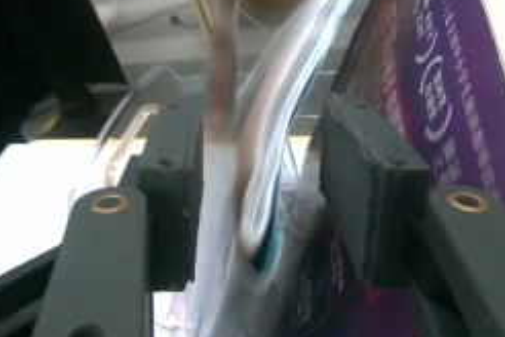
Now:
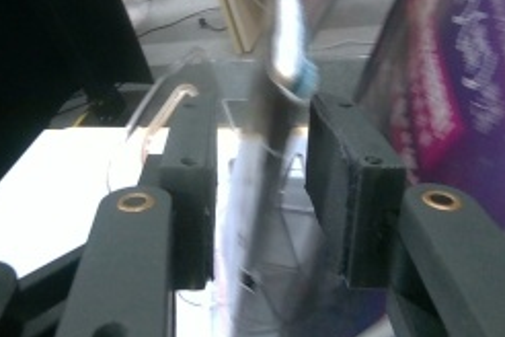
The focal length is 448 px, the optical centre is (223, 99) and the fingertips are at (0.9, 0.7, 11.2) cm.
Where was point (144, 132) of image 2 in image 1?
[114, 145]
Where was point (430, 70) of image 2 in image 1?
[390, 107]
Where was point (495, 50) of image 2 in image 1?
[453, 102]
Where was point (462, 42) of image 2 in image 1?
[425, 87]
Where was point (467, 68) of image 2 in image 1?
[425, 115]
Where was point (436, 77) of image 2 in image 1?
[396, 116]
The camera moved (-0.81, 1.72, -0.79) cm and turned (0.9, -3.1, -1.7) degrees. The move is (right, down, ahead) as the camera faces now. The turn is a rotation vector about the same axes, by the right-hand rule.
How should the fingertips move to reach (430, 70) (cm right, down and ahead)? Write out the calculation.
Same point in image 1: (390, 107)
Lens distortion: small
With the camera's turn undone = (390, 107) rotated by (-0.9, 3.1, 1.7) degrees = (418, 120)
Shift in y = 120 - 70 = 50 px
Pixels from centre = 120 - 99 = 21 px
Depth = (focal length · move down - pixels from centre · move ahead) / shift = (448 · 1.72 - 21 · (-0.79)) / 50 = (770.56 - (-16.59)) / 50 = 787.15 / 50 = 15.7 cm
Right of the camera = (x - centre x) · depth / focal length = (430 - 223) · 15.7 / 448 = 7.3 cm
Down from the camera = (y - centre y) · depth / focal length = (70 - 99) · 15.7 / 448 = -1.0 cm
Offset = (right, down, depth) - fingertips = (7.3, -1.0, 15.7) - (0.9, 0.7, 11.2) = (6.4, -1.7, 4.5) cm
Between the fingers? no
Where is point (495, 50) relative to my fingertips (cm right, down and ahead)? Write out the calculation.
Same point in image 1: (453, 102)
Lens distortion: small
With the camera's turn undone = (453, 102) rotated by (-0.9, 3.1, 1.7) degrees = (484, 117)
Shift in y = 117 - 50 = 67 px
Pixels from centre = 117 - 99 = 18 px
Depth = (focal length · move down - pixels from centre · move ahead) / shift = (448 · 1.72 - 18 · (-0.79)) / 67 = (770.56 - (-14.22)) / 67 = 784.78 / 67 = 11.7 cm
Right of the camera = (x - centre x) · depth / focal length = (495 - 223) · 11.7 / 448 = 7.1 cm
Down from the camera = (y - centre y) · depth / focal length = (50 - 99) · 11.7 / 448 = -1.3 cm
Offset = (right, down, depth) - fingertips = (7.1, -1.3, 11.7) - (0.9, 0.7, 11.2) = (6.2, -2.0, 0.5) cm
Between the fingers? no
